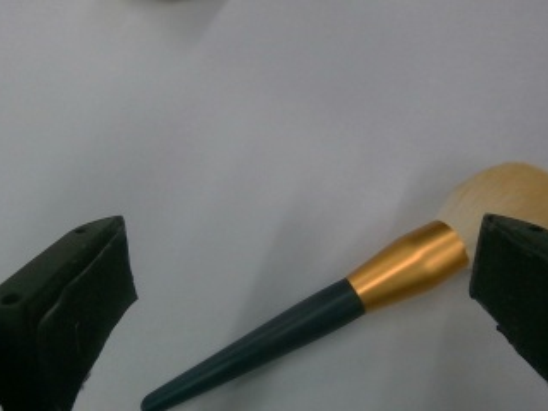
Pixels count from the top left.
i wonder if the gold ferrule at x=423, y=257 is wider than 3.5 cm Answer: No.
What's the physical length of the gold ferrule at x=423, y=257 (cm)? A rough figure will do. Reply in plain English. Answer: The overall length of the gold ferrule at x=423, y=257 works out to 5 cm.
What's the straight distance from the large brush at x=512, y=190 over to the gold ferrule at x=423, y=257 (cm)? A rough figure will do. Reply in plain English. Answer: The actual distance between the large brush at x=512, y=190 and the gold ferrule at x=423, y=257 is close to 4 cm.
